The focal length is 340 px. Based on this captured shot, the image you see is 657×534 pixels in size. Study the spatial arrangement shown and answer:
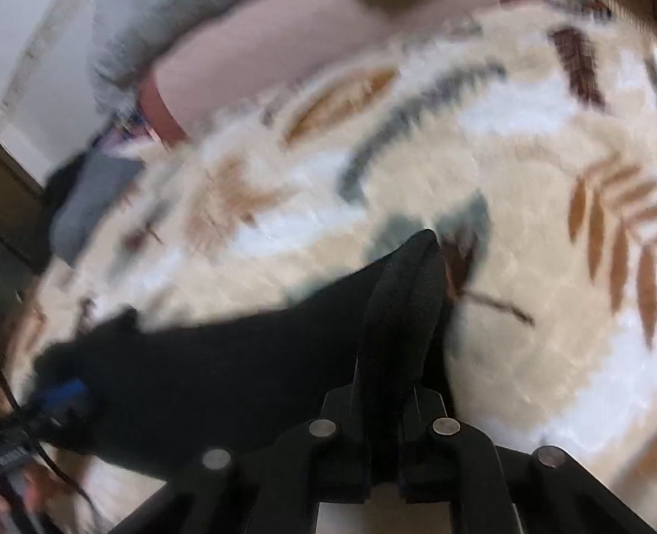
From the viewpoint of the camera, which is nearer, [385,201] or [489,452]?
[489,452]

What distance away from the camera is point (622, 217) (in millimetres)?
144

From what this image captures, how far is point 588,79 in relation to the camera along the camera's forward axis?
20.8 cm

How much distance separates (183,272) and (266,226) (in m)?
0.104

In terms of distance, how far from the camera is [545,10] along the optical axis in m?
0.302

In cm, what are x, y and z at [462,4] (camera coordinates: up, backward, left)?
(40.2, -38.1, -18.4)

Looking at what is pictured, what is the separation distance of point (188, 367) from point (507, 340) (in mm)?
211

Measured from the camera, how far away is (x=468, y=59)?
297 mm

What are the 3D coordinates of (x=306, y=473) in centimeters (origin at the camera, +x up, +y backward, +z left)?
(-4.4, -6.4, 0.6)

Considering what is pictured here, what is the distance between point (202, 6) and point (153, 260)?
43.5 centimetres

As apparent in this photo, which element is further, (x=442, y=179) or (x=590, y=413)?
(x=442, y=179)

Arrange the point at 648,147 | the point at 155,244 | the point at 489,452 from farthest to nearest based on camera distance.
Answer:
the point at 155,244 > the point at 648,147 > the point at 489,452

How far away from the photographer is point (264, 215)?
1.001 ft

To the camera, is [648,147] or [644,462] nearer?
[644,462]

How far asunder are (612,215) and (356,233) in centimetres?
17.2

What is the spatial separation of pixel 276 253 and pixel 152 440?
0.177m

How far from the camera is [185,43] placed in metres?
0.503

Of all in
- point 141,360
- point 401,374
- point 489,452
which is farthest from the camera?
point 141,360

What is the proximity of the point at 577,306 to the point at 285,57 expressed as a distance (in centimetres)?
54.8

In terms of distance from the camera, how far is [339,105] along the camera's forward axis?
1.188ft

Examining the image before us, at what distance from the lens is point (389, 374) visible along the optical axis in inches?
4.00

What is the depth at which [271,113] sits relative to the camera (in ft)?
1.432

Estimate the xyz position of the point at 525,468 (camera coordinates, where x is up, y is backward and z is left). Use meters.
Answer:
(-0.048, -0.061, -0.045)
